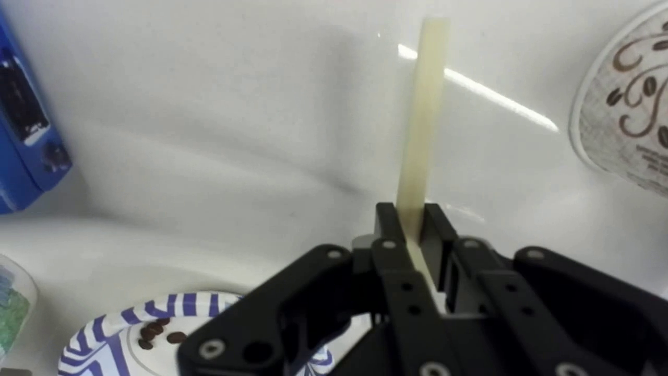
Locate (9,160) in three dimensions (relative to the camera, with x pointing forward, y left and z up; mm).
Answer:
(136, 117, 10)

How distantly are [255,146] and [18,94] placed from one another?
90 millimetres

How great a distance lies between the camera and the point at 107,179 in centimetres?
18.2

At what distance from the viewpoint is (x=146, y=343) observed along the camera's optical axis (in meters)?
0.240

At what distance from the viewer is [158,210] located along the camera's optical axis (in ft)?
0.636

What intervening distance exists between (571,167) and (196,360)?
0.669 feet

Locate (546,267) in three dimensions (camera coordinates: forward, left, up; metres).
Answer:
(0.113, -0.062, -0.023)

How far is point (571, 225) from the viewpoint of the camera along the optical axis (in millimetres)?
227

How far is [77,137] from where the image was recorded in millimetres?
170

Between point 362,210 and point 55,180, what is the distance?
140 mm

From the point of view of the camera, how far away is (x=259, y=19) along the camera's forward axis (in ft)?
0.498

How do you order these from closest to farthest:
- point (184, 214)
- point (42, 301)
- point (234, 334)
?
1. point (234, 334)
2. point (184, 214)
3. point (42, 301)

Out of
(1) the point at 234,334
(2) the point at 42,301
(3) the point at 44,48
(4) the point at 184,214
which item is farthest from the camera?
(2) the point at 42,301

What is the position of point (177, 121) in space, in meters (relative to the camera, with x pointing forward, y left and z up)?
(0.171, 0.071, 0.030)

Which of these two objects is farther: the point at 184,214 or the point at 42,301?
the point at 42,301

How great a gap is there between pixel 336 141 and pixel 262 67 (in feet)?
0.157

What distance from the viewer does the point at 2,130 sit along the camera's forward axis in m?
0.134

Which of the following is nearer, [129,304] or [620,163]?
[620,163]

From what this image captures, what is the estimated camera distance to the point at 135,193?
7.39 inches

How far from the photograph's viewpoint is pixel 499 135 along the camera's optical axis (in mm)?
190

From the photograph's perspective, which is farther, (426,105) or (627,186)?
(627,186)

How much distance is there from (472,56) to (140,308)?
193 mm

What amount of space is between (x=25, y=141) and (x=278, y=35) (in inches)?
4.10
